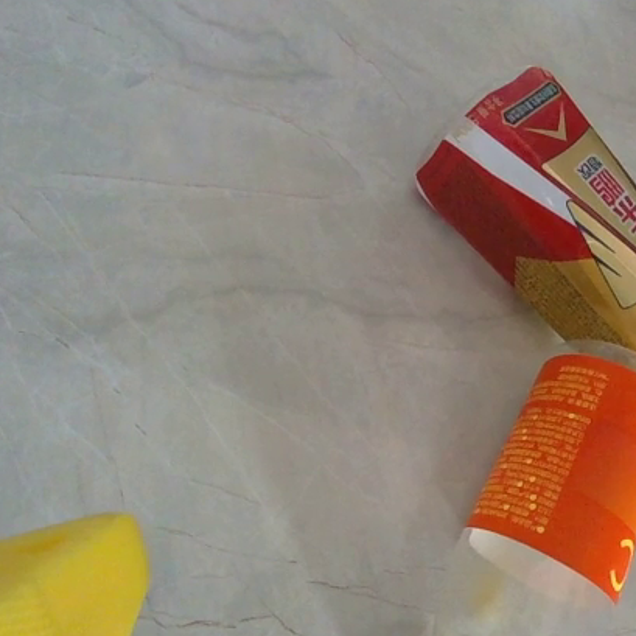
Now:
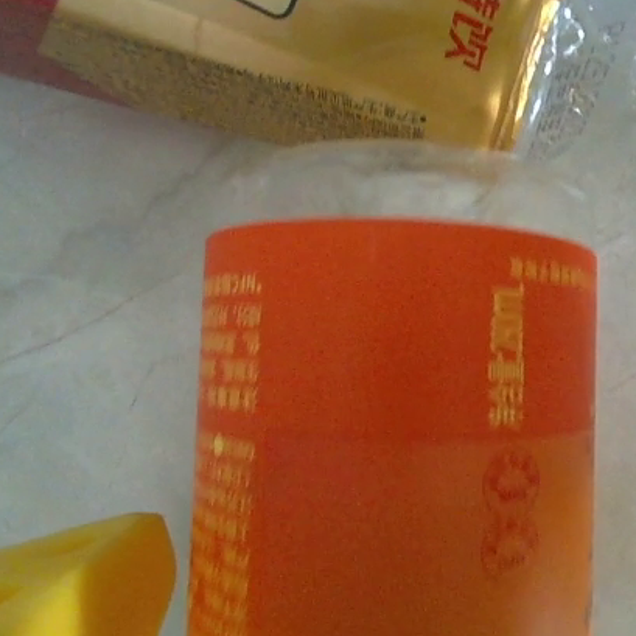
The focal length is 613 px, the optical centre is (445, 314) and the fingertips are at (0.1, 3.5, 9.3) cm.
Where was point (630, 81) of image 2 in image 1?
out of view
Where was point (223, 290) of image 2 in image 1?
[588, 373]
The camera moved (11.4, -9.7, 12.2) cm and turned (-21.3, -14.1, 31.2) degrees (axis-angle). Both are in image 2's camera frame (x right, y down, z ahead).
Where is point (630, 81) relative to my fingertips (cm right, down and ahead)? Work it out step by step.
In image 1: out of view, so can't triangulate
Estimated depth: about 9.7 cm
Right of the camera = (x - centre x) * depth / focal length = (630 - 445) * 9.7 / 613 = 2.9 cm
Down from the camera = (y - centre y) * depth / focal length = (81 - 314) * 9.7 / 613 = -3.7 cm
From the fingertips = (right, down, depth) - fingertips = (2.9, -3.7, 9.7) - (0.1, 3.5, 9.3) = (2.8, -7.2, 0.4) cm
Would the fingertips close on that exact spot? no
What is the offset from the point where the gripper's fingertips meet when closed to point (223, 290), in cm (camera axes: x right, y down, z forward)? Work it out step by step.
In image 1: (588, 373)
Lens distortion: small
Without the rotation = (588, 373) rotated by (21.3, 14.1, -31.2) degrees = (713, 1)
Parallax in x = 713 - 223 = 490 px
Pixels from centre = 713 - 445 = 268 px
Depth = (focal length * move right - pixels from centre * move ahead) / parallax = (613 * 11.4 - 268 * 12.2) / 490 = (6988.2 - 3269.6) / 490 = 3718.6 / 490 = 7.6 cm
Right of the camera = (x - centre x) * depth / focal length = (223 - 445) * 7.6 / 613 = -2.8 cm
Down from the camera = (y - centre y) * depth / focal length = (290 - 314) * 7.6 / 613 = -0.3 cm
From the fingertips = (right, down, depth) - fingertips = (-2.8, -0.3, 7.6) - (0.1, 3.5, 9.3) = (-2.9, -3.8, -1.7) cm
Would the fingertips close on that exact spot? no
